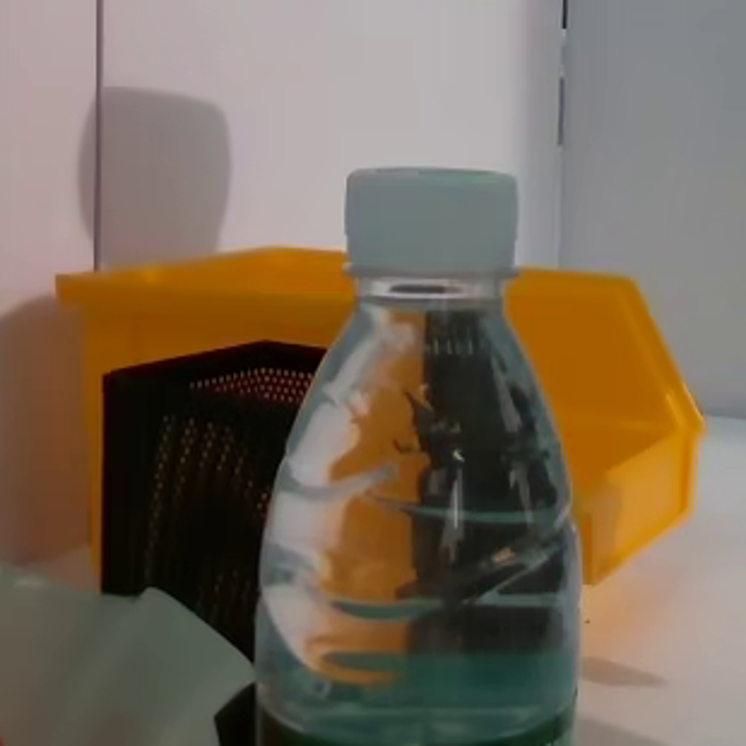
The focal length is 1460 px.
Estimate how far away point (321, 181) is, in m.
0.762
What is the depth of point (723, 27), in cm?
94.0
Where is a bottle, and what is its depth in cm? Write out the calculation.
Pixel: (419, 542)
Endpoints: (280, 472), (564, 472)
Size in the image = 564 - 280 = 284 px
Actual size ~ 5.0 cm
Distance = focal length * actual size / size in the image = 1460 * 5.0 / 284 = 25.7 cm
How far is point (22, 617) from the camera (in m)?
0.408
